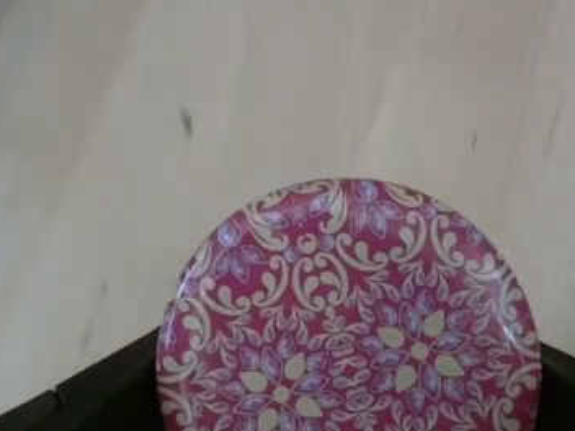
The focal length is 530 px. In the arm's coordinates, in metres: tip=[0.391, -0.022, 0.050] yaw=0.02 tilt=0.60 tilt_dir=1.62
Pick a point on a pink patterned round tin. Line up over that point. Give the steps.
Pink patterned round tin: pixel (352, 369)
Where the gripper would land: (334, 351)
Offset right in the image ~ 0.001 m
Offset up in the image ~ -0.005 m
Image right, in the arm's axes = (cos(yaw), sin(yaw)) = (cos(0.02), sin(0.02)) = (1.000, 0.020)
Image up, in the arm's axes = (-sin(yaw), cos(yaw)) = (-0.020, 1.000)
Move = offset right * image right + offset up * image up = 0.001 * (1.000, 0.020) + (-0.005) * (-0.020, 1.000) = (0.001, -0.005) m
Goal = tip + move = (0.391, -0.022) + (0.001, -0.005) = (0.392, -0.027) m
Length of the move = sqrt(0.001**2 + (-0.005)**2) = 0.005 m
Lined up already (within 0.02 m)? 0.005 < 0.02, so yes
